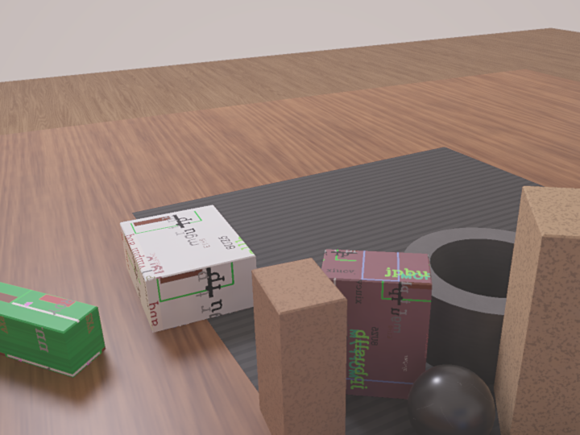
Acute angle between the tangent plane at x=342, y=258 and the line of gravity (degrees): 90 deg
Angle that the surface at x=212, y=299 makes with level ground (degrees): 90 deg
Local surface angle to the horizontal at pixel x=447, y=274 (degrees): 90 deg
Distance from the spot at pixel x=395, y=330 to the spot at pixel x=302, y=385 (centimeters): 7 cm
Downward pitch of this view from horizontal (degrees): 25 deg
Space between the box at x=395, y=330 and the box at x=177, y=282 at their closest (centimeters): 7 cm
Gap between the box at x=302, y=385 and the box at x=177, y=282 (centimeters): 10 cm
